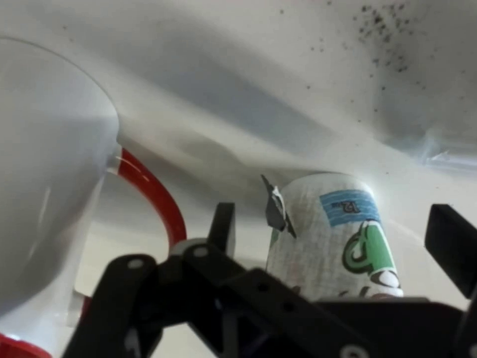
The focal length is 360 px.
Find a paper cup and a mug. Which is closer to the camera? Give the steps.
Paper cup: at (323, 244), depth ≈ 17.5 cm
Mug: at (25, 174), depth ≈ 12.0 cm
Depths: 12.0 < 17.5
Closer to the camera: mug
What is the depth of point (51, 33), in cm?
14.5
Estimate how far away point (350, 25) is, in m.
0.135
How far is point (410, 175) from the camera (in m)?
0.202
